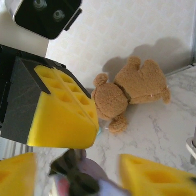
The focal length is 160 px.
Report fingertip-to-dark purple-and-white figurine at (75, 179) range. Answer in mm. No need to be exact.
13 millimeters
